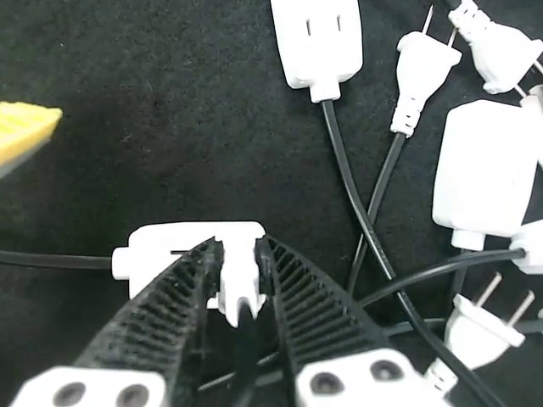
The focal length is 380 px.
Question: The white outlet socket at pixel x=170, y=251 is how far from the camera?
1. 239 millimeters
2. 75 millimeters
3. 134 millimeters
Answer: 3

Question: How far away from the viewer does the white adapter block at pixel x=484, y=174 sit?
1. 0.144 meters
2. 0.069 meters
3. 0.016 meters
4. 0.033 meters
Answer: 1

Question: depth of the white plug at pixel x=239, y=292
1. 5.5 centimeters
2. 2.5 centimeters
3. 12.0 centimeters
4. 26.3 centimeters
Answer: 3

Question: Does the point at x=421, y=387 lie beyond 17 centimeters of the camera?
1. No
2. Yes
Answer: 1

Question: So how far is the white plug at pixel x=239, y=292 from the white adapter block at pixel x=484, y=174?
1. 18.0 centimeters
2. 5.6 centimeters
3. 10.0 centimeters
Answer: 3

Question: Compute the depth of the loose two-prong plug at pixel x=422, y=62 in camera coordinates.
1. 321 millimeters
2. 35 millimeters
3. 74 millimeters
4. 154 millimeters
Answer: 4

